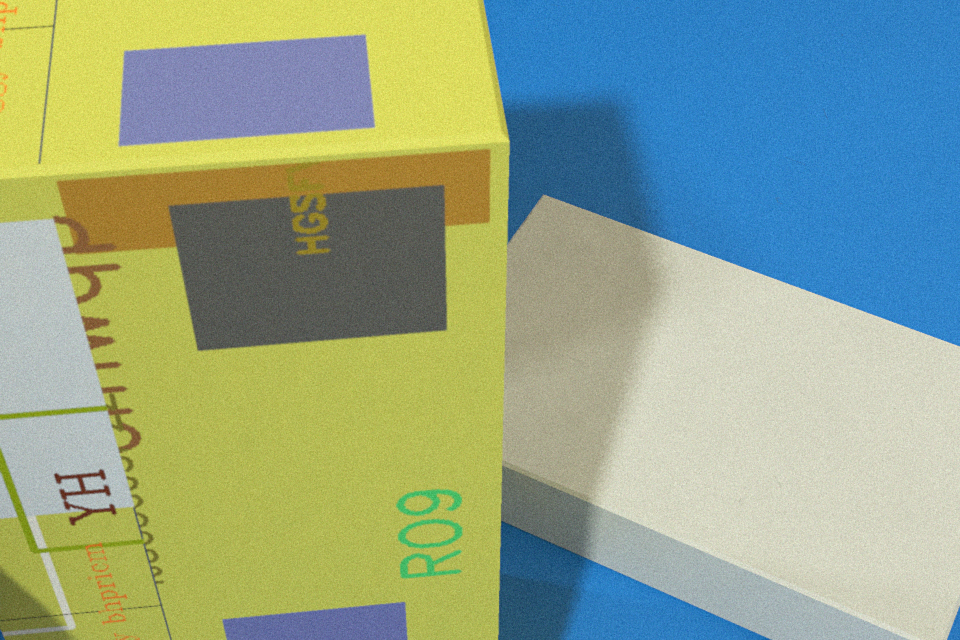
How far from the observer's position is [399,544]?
226 mm

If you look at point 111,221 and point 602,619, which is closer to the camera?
point 111,221

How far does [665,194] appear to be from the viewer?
1.451 feet

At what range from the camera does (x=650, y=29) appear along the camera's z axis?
49.1cm

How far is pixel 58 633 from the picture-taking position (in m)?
0.23

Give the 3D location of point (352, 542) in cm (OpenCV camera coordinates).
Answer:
(-1.8, 3.2, 22.4)

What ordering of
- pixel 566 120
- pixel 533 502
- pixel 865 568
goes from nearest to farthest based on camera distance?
pixel 865 568 < pixel 533 502 < pixel 566 120

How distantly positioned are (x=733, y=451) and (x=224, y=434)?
177 mm

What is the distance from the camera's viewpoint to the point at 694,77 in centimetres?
47.6

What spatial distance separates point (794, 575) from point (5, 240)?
0.684 feet

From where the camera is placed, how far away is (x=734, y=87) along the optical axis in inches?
18.63

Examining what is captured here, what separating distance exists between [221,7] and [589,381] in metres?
0.20

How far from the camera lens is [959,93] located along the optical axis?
0.47 meters

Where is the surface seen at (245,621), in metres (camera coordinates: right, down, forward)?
(-0.035, 0.045, 0.236)

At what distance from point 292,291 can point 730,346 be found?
208mm

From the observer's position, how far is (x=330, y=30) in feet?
0.59

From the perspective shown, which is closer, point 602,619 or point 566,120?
point 602,619

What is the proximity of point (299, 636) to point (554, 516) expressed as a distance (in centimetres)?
12.3

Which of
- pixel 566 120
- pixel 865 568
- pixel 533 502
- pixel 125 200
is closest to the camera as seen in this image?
pixel 125 200

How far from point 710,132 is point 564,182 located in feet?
0.16

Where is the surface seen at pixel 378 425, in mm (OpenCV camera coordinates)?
(-13, 14, 204)

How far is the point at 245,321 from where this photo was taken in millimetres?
187
